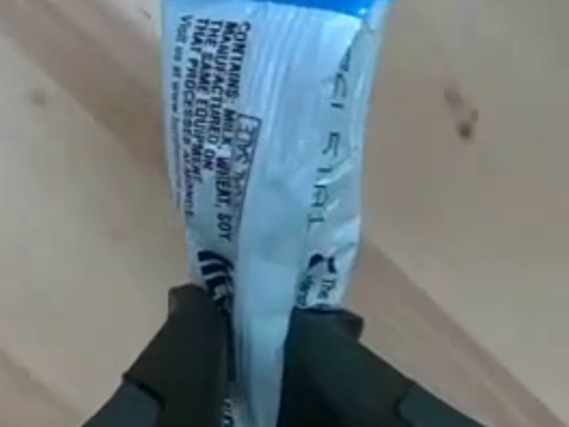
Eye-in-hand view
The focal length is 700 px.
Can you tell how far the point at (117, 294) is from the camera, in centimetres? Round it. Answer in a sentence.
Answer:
The distance from the camera to the point at (117, 294) is 14cm.
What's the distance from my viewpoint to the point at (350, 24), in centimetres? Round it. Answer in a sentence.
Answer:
In camera coordinates, the point at (350, 24) has a depth of 9cm.
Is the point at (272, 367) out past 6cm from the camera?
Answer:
yep
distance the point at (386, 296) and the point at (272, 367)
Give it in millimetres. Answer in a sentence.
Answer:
distance from the point at (386, 296) to the point at (272, 367) is roughly 53mm
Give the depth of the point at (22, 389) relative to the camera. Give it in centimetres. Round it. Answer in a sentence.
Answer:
Measured from the camera, the point at (22, 389) is 15cm away.
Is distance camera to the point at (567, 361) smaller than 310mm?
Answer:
yep
